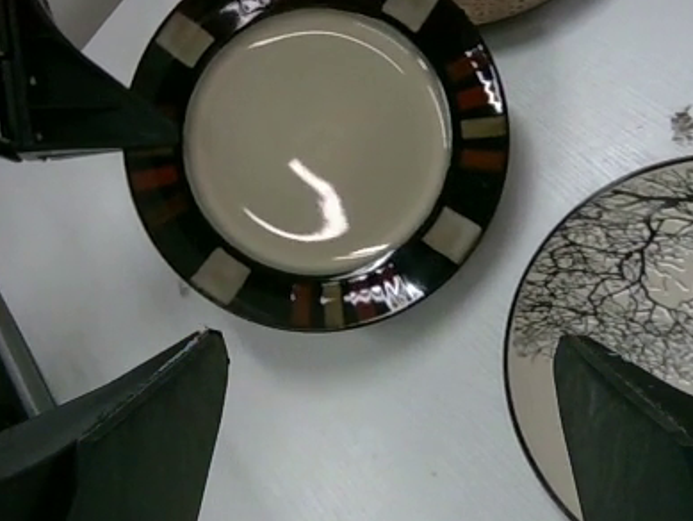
### how far away is the spot at pixel column 624, row 322 from the camera in this shot
Use cm.
36.8 centimeters

### how far away is the spot at pixel column 41, row 457 from the camera in this shot
Use cm.
8.4 centimeters

### how far away is the spot at pixel column 405, row 173 from the camera in this shot
Use cm.
42.0 centimeters

### how far away is the spot at pixel column 357, row 450 from the camera in this shot
Use cm.
43.0 centimeters

### how far away is the spot at pixel column 266, row 382 from the camera in this shot
Use cm.
47.4 centimeters

